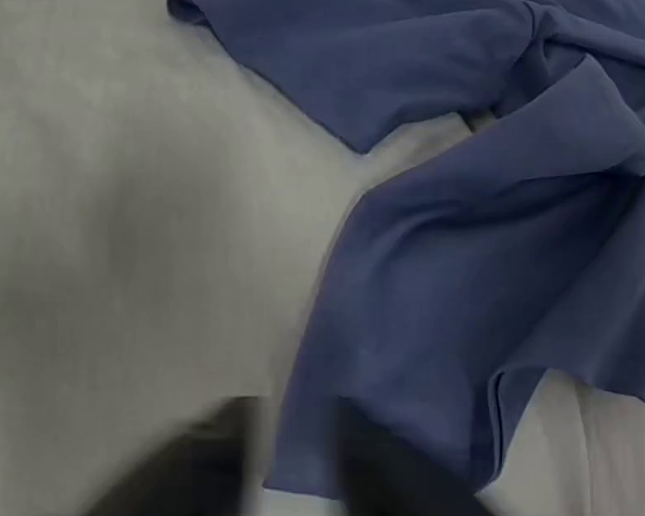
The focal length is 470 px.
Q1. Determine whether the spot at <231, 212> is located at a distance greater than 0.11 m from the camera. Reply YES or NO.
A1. YES

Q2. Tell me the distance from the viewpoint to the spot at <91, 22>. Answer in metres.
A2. It's about 0.171 m away.

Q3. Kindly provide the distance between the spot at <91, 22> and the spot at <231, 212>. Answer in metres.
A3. Straight line: 0.110 m.

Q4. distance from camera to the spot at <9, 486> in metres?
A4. Estimated at 0.116 m.

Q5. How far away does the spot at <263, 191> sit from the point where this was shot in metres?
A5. Looks like 0.171 m.

